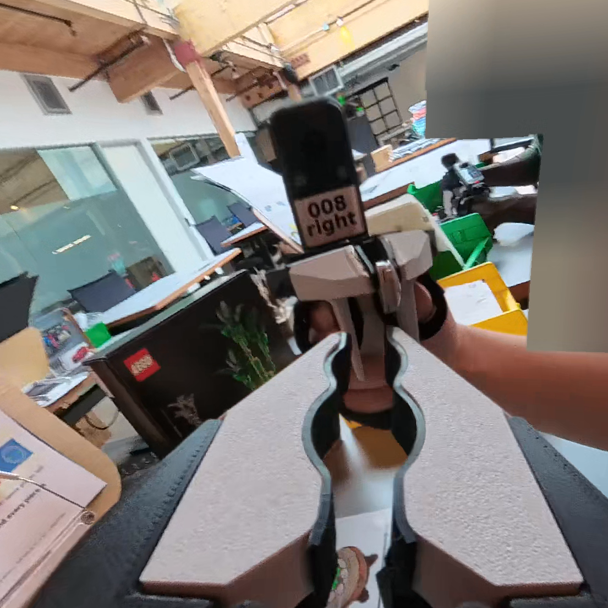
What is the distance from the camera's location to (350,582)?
1.228 ft

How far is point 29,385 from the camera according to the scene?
1.966m

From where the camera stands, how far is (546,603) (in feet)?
0.169

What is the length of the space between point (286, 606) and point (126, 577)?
0.025 m

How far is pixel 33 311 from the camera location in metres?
4.903

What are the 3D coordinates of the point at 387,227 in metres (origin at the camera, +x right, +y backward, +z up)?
(0.160, -0.823, 0.132)

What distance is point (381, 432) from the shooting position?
1.885ft

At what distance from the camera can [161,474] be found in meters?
0.083

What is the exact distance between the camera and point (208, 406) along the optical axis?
483mm

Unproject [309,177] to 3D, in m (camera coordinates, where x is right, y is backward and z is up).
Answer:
(0.007, -0.283, 0.072)

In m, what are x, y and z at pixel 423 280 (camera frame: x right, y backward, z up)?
(0.060, -0.214, 0.010)

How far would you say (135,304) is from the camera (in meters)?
2.928

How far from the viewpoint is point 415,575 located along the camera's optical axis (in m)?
0.064
